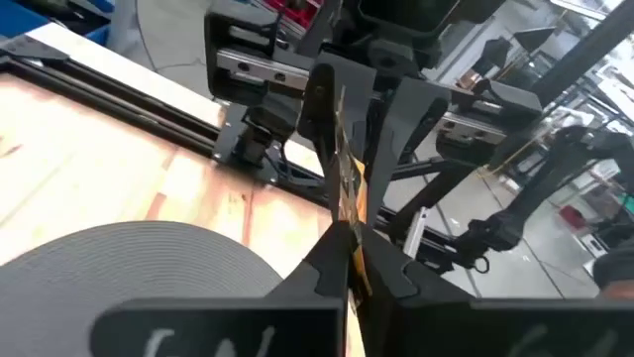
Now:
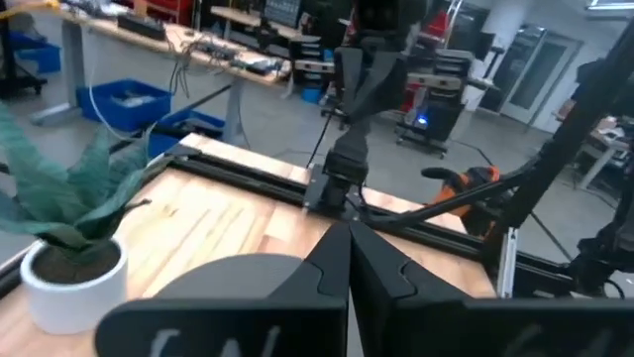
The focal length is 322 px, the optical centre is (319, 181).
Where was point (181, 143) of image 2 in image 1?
[33, 36]
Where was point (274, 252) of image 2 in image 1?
[174, 220]
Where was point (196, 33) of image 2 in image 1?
out of view
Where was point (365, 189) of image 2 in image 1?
[286, 143]
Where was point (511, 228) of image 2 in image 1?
[424, 208]
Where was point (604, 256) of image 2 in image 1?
[487, 237]
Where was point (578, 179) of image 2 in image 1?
hidden
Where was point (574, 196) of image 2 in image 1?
hidden
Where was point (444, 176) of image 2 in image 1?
hidden
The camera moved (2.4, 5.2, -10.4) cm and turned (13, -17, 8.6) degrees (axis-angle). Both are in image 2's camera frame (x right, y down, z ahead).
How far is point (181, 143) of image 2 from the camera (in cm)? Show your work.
Same point in image 1: (33, 36)
Lens distortion: small
Without the rotation = (33, 36) rotated by (-13, 17, -8.6) degrees = (172, 162)
Parallax in y = 162 - 143 = 19 px
Pixels from centre = 162 - 181 = -19 px
Depth = (focal length · move down - pixels from centre · move ahead) / parallax = (322 · 5.2 - (-19) · (-10.4)) / 19 = (1674.4 - 197.6) / 19 = 1476.8 / 19 = 77.7 cm
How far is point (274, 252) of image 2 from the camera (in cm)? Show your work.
Same point in image 1: (174, 220)
Lens distortion: small
Without the rotation = (174, 220) rotated by (-13, 17, -8.6) degrees = (286, 306)
Parallax in y = 306 - 252 = 54 px
Pixels from centre = 306 - 181 = 125 px
Depth = (focal length · move down - pixels from centre · move ahead) / parallax = (322 · 5.2 - 125 · (-10.4)) / 54 = (1674.4 - (-1300)) / 54 = 2974.4 / 54 = 55.1 cm
